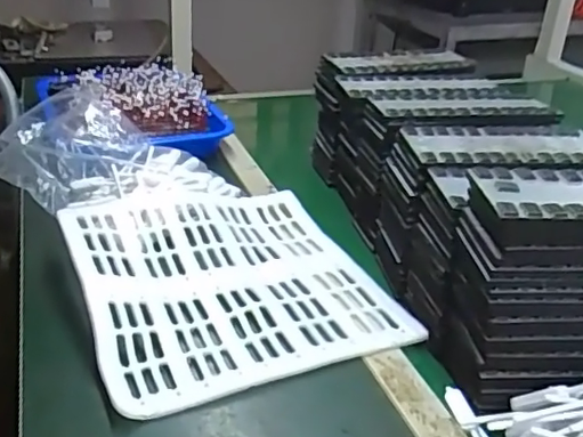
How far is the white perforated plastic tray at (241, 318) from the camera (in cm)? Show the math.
Endpoints: (109, 400), (414, 318)
Actual size ≈ 33.1 cm
Apparent size = sqrt((414 - 109)^2 + (400 - 318)^2) = 316 px
Focal length ≈ 640 px
Depth = focal length * actual size / apparent size = 640 * 33.1 / 316 = 67.0 cm
